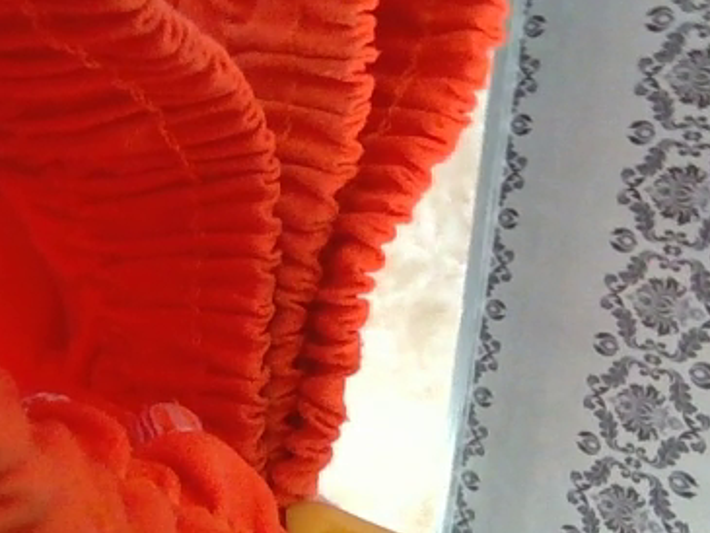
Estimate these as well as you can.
Operator: please estimate depth for the surface at (393, 467)
Robot: 43.2 centimeters.
Operator: If I'm looking through this camera, how far away is the surface at (456, 302)?
Robot: Its depth is about 43.5 centimeters.
Operator: Assess if the surface at (611, 452) is at a larger distance from the camera than the surface at (479, 366). Yes or no?
Robot: no
